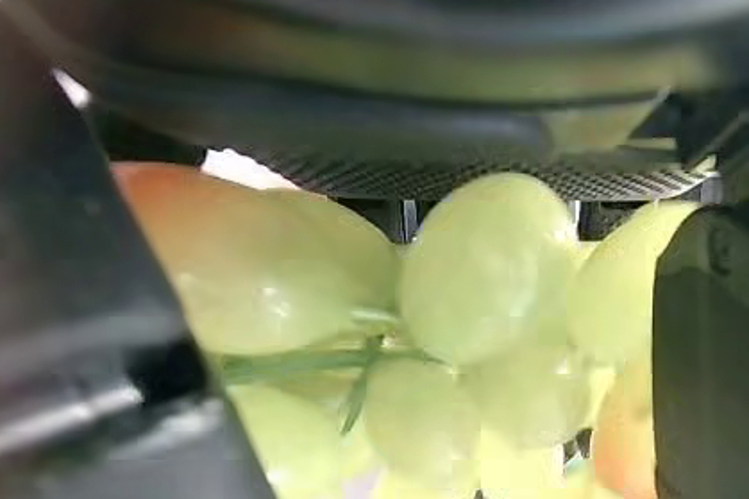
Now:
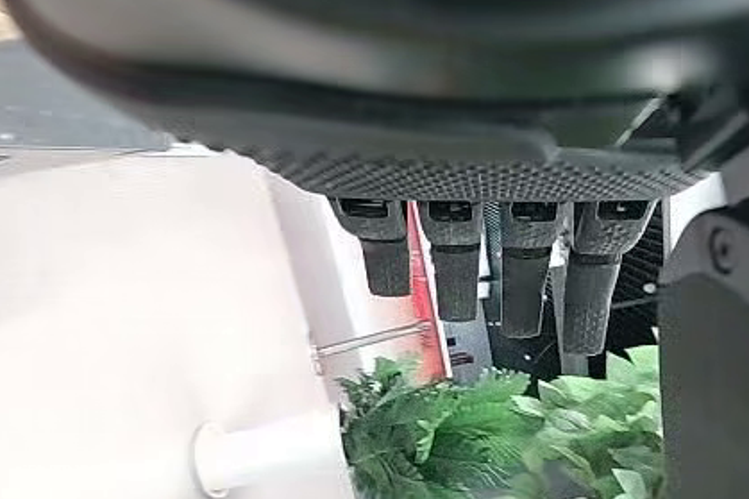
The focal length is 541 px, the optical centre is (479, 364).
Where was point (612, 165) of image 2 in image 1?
on the gripper
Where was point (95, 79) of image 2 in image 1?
on the gripper
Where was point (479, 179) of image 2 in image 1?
on the gripper
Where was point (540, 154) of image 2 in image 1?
on the gripper
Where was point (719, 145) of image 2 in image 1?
on the gripper
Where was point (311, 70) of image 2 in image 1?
on the gripper
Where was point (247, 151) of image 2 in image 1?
on the gripper
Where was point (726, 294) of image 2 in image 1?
on the gripper
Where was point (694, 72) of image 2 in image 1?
on the gripper
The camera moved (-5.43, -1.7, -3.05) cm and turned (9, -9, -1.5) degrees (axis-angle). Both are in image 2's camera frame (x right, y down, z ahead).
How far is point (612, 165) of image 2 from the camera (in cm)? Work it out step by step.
Match in image 1: it moves with the camera, so can't triangulate
Depth by eye: about 7.1 cm
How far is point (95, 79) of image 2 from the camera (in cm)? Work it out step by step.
Match in image 1: it moves with the camera, so can't triangulate
Depth by eye: about 5.1 cm
